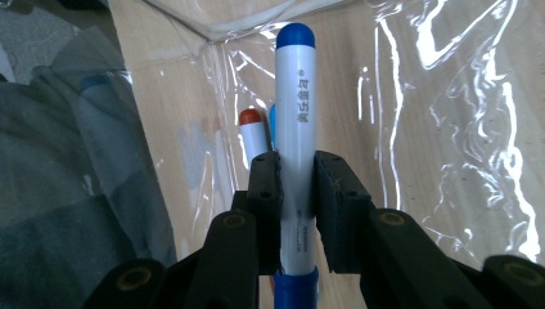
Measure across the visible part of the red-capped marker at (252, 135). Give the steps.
Physical size ≈ 1.3 cm
Opposite edges: (243, 138), (263, 133)
Size in pixels = √((263 − 243)² + (138 − 133)²) = 21 px
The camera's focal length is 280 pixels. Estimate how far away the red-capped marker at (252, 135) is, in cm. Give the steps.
Depth = focal length × physical size / size in pixels = 280 × 1.3 / 21 = 17.3 cm
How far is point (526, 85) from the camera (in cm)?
15.7
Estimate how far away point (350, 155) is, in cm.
18.1
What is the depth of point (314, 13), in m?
0.173
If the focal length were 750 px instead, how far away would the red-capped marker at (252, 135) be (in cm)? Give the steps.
Depth = focal length × physical size / size in pixels = 750 × 1.3 / 21 = 46.4 cm
